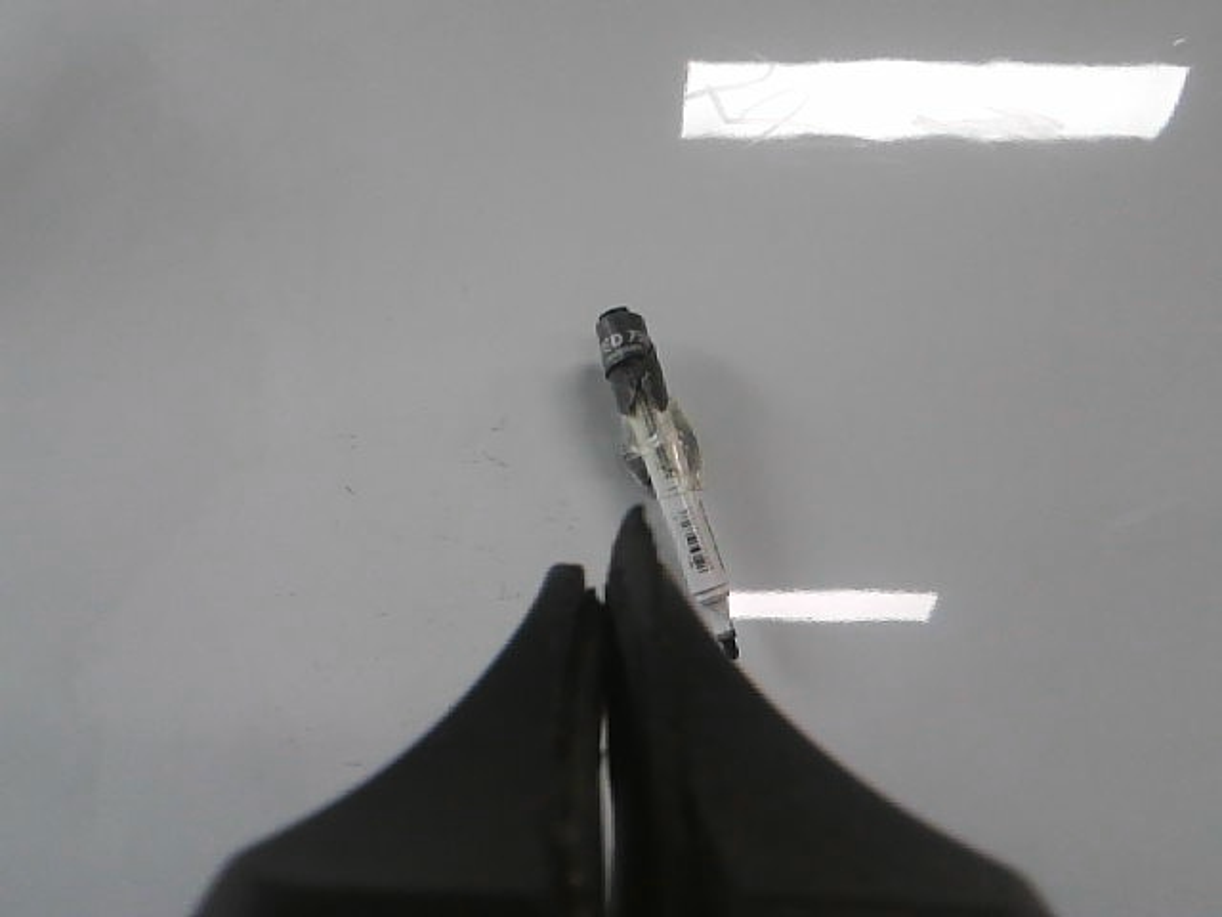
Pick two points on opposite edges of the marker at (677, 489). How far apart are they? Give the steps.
Actual size ≈ 11.8 cm
Endpoints: (601, 316), (728, 604)
Size in pixels = √((728 - 601)² + (604 - 316)²) = 315 px
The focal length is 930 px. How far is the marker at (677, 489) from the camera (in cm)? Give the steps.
Distance from the camera = focal length × actual size / size in pixels = 930 × 11.8 / 315 = 34.8 cm
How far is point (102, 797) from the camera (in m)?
0.332
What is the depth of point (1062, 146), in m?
0.416
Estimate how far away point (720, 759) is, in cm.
7.5
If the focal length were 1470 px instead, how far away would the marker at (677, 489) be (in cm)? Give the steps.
Distance from the camera = focal length × actual size / size in pixels = 1470 × 11.8 / 315 = 55.1 cm
